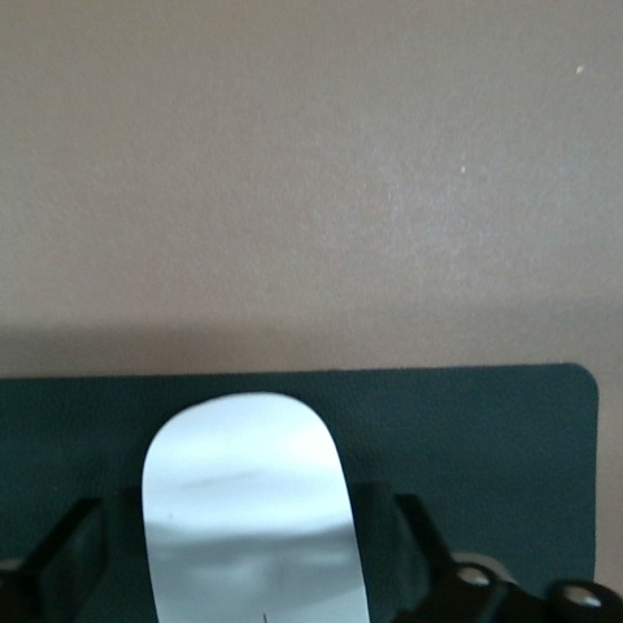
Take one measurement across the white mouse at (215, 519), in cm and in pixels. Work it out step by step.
Actual span: about 5.8 cm
Opposite edges: (144, 529), (349, 502)
Span in pixels = sqrt((349 - 144)^2 + (529 - 502)^2) = 207 px
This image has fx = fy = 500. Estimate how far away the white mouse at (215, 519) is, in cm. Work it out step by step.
Distance = focal length * actual span / span in pixels = 500 * 5.8 / 207 = 14.0 cm
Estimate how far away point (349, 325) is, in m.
0.155
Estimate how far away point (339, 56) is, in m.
0.149
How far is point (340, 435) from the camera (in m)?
0.157
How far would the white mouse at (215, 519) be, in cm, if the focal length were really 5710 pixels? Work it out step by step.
Distance = focal length * actual span / span in pixels = 5710 * 5.8 / 207 = 160.0 cm
